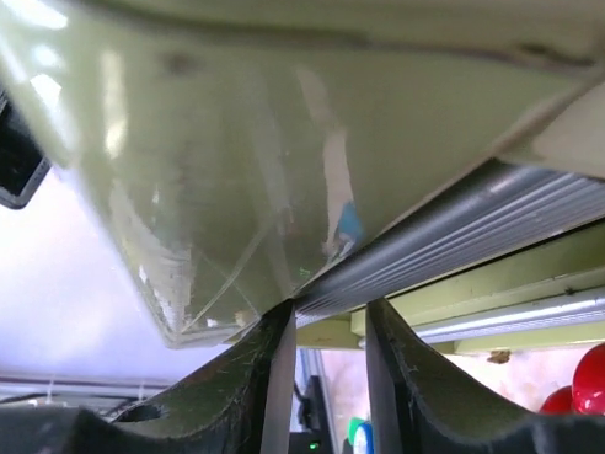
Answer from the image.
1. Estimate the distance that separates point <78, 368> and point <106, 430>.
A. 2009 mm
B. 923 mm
B
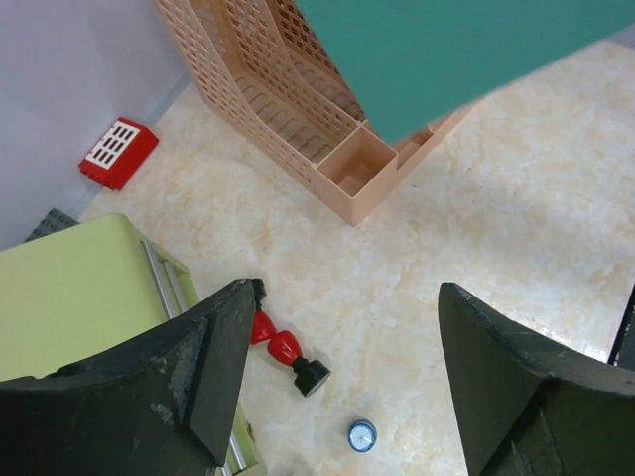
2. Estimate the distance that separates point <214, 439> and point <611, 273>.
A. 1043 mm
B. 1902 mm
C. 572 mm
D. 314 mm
C
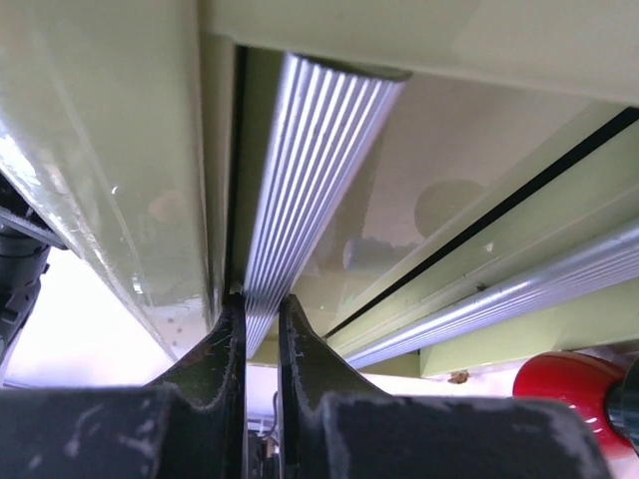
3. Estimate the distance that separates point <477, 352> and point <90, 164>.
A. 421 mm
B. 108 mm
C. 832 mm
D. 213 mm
D
